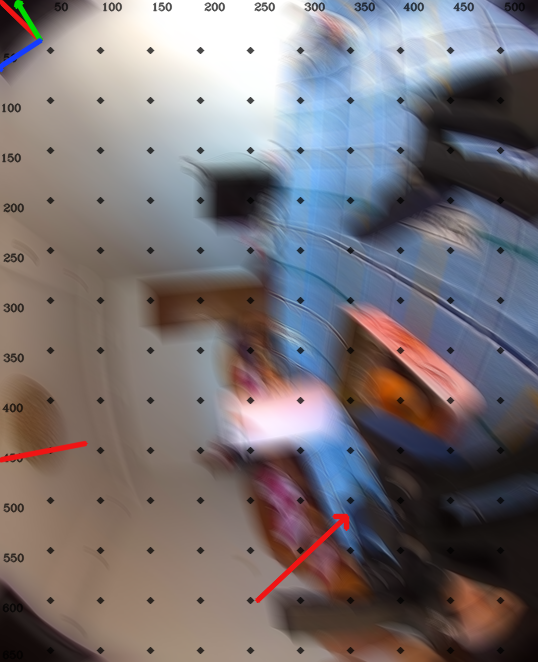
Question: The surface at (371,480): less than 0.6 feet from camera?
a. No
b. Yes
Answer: a

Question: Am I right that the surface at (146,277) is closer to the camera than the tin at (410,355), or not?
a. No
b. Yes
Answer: a

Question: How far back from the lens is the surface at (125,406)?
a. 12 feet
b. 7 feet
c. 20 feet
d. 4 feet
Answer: a

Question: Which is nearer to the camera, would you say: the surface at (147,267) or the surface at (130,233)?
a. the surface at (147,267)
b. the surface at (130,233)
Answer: b

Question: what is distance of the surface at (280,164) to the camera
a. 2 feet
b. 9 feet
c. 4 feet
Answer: c

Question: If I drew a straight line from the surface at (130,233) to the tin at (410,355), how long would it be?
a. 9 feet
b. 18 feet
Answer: a

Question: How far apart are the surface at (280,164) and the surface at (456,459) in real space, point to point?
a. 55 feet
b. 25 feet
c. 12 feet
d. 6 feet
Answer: d

